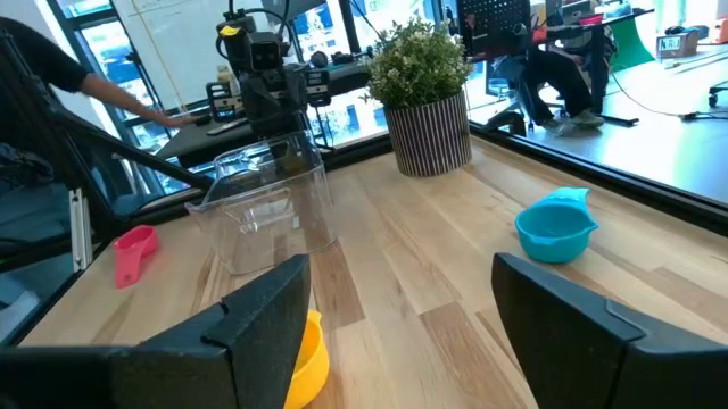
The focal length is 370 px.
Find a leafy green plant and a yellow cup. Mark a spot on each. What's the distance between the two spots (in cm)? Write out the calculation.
Leafy green plant: at (421, 69), depth ≈ 52.3 cm
Yellow cup: at (312, 364), depth ≈ 26.3 cm
Difference across the image ≈ 32.7 cm
Depth difference = 52.3 - 26.3 = 26.0 cm
Distance = √(difference across the image² + depth difference²) = √(32.7² + 26.0²) = 41.8 cm
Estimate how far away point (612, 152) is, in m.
2.392
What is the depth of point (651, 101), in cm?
300.7
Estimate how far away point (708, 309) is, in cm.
26.3
